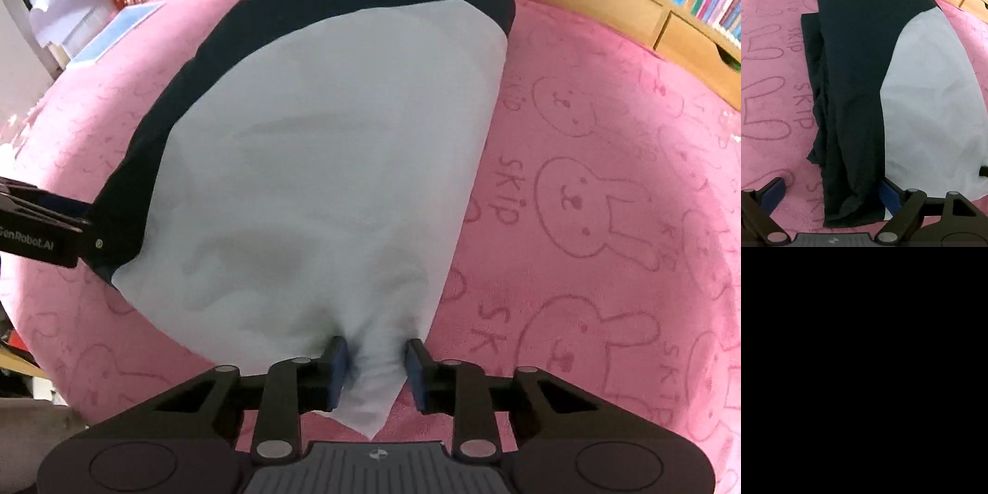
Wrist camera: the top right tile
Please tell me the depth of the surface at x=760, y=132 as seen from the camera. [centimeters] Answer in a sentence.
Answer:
In this image, the depth of the surface at x=760, y=132 is roughly 11.4 cm.
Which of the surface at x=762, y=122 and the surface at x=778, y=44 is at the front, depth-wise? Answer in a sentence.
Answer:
Of the surface at x=762, y=122 and the surface at x=778, y=44, the one in front from the camera's view is the surface at x=762, y=122.
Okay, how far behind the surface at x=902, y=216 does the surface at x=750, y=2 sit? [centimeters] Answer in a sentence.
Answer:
The camera's distance to the surface at x=750, y=2 is greater than its distance to the surface at x=902, y=216 by 10.0 cm.
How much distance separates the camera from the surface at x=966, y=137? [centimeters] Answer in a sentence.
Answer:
The surface at x=966, y=137 appears at a camera distance of 15.8 cm.
